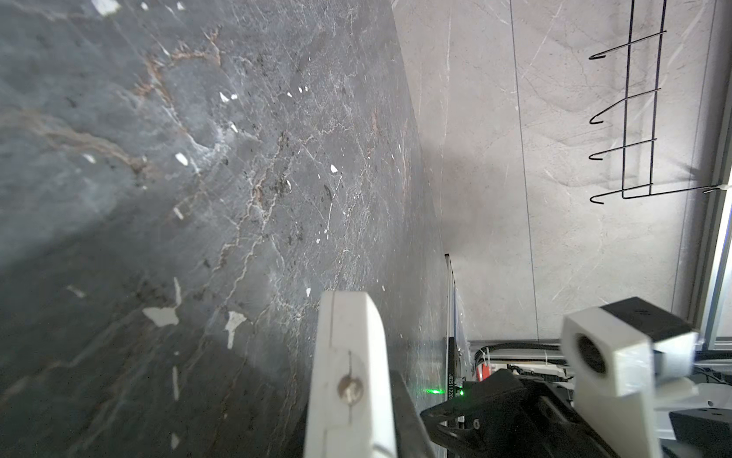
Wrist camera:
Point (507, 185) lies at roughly 61.3 cm from the camera.
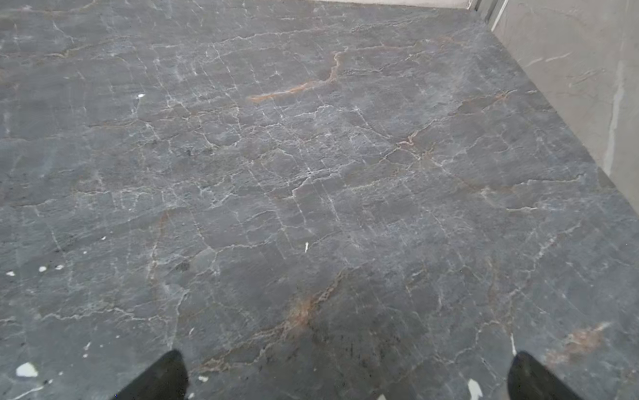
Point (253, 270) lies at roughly 19.5 cm from the camera.
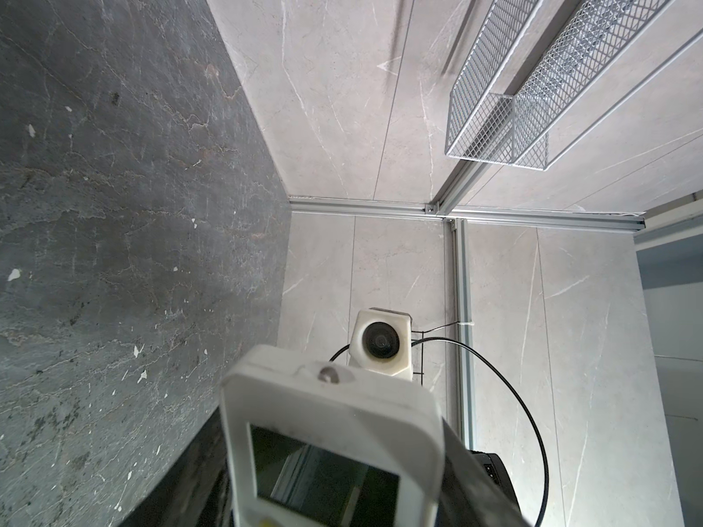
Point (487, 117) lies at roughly 41.5 cm from the camera.
